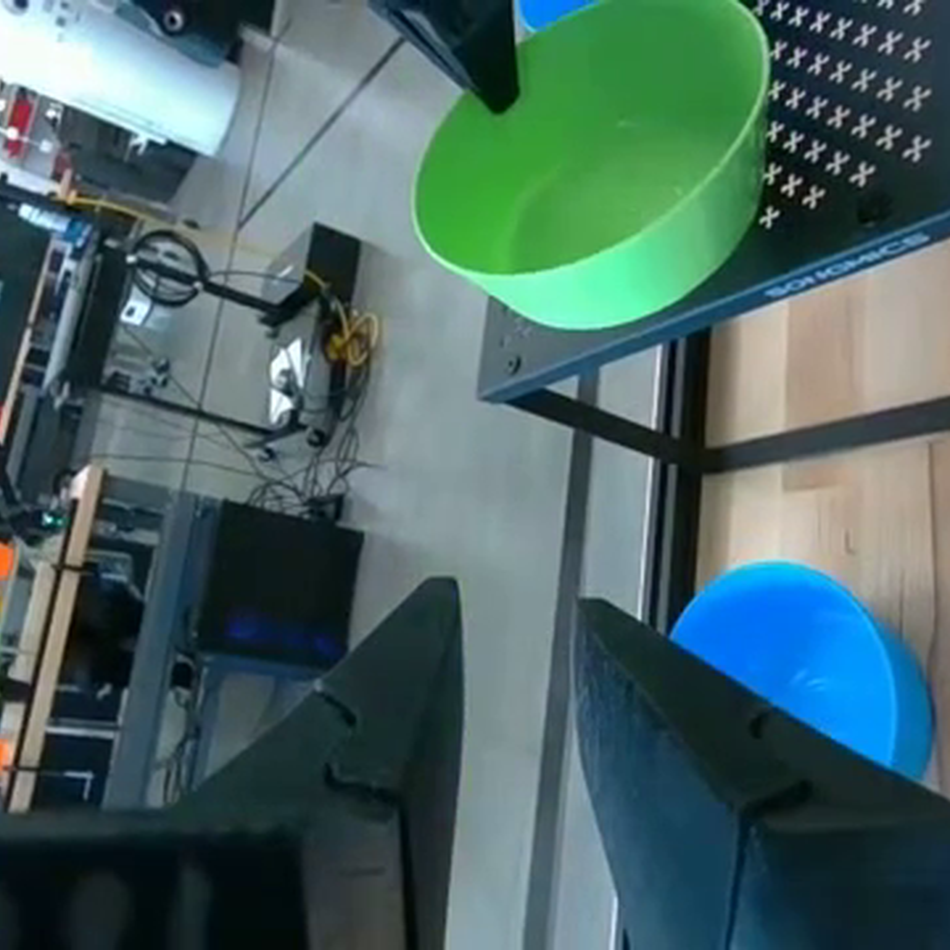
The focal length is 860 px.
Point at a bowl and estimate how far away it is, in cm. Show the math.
Location: (600, 154)
Opposite edges: (420, 166), (763, 166)
Size in pixels = 763 − 420 = 343 px
True size ≈ 11.5 cm
Distance = focal length × true size / size in pixels = 860 × 11.5 / 343 = 28.8 cm
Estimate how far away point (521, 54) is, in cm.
29.9
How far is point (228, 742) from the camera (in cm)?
317.7
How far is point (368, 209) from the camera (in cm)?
341.7
